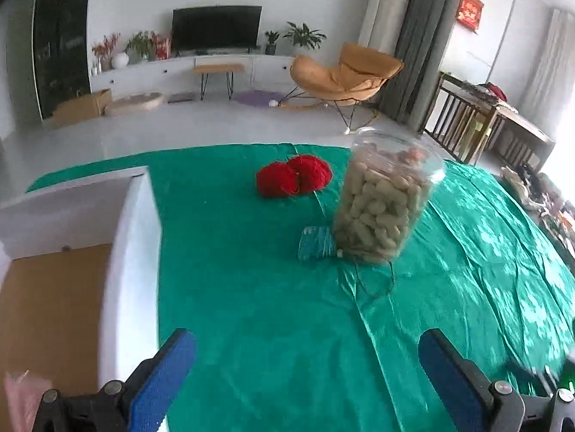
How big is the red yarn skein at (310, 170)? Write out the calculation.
Physical size ≈ 6.3 cm
Opposite edges: (303, 154), (319, 190)
Size in the image = √((319 - 303)² + (190 - 154)²) = 39 px
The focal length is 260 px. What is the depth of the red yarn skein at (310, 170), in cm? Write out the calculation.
Distance from the camera = focal length × physical size / size in the image = 260 × 6.3 / 39 = 42.0 cm
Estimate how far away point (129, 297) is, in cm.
17.8
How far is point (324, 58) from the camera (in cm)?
225.6
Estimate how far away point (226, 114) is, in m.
1.866
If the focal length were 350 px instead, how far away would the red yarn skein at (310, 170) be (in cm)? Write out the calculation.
Distance from the camera = focal length × physical size / size in the image = 350 × 6.3 / 39 = 56.5 cm
